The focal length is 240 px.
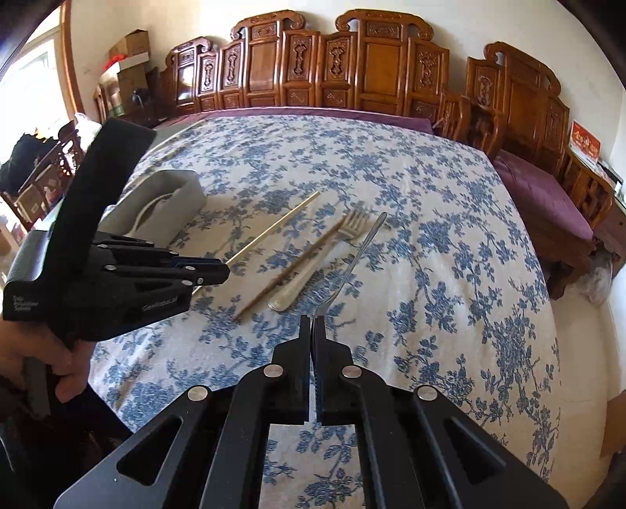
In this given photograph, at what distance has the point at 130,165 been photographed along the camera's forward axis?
0.254 feet

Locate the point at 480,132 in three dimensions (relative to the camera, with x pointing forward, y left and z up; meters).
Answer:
(0.638, -0.634, 0.495)

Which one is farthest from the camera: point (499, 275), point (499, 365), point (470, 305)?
point (499, 275)

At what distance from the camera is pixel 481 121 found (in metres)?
0.606

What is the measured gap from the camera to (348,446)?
146mm

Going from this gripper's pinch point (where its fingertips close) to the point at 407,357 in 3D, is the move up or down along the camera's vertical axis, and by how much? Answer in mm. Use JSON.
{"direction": "down", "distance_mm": 46}

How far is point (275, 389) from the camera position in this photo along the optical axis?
7.5 cm

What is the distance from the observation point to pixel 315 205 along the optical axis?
1.092 feet

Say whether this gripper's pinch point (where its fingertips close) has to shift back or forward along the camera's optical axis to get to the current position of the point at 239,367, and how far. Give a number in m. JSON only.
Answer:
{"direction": "forward", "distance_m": 0.062}

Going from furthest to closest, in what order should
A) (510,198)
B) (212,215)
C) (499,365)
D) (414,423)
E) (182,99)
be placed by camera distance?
(182,99), (510,198), (212,215), (499,365), (414,423)

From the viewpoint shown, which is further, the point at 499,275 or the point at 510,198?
the point at 510,198

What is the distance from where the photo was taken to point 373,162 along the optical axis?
1.382 feet

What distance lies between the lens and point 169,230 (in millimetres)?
289

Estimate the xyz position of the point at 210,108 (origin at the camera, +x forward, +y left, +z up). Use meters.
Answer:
(1.346, 0.722, 1.113)

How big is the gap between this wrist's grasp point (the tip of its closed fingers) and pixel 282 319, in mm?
98

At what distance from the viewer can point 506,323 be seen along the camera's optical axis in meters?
0.198

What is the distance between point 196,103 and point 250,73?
524 millimetres

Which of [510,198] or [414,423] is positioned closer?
[414,423]

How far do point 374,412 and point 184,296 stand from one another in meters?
0.108

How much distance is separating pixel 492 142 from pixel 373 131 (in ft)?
1.380

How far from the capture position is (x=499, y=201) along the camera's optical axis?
1.146 feet

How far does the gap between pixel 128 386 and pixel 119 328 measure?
159mm

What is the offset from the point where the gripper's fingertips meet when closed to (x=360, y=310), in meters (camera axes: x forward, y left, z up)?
(0.096, -0.046, -0.007)

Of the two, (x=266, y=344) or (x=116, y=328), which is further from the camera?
(x=266, y=344)

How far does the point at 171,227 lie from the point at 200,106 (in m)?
1.664

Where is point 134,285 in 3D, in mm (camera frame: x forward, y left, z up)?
(96, 88, -11)

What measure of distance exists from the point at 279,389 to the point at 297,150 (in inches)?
18.71
